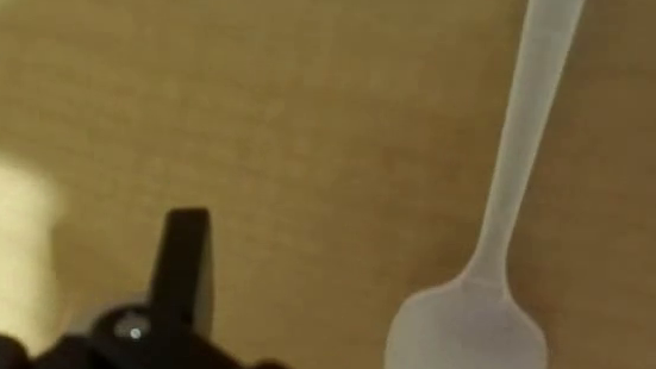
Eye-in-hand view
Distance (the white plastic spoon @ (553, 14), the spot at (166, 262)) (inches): 3.9
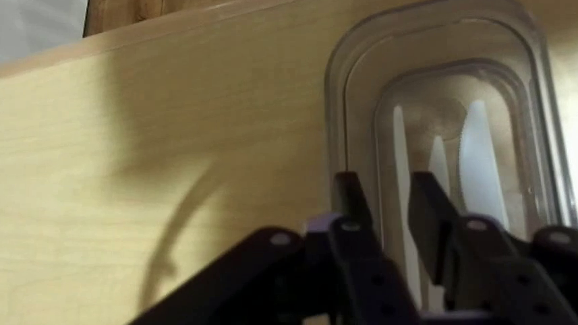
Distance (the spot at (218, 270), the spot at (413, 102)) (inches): 6.2
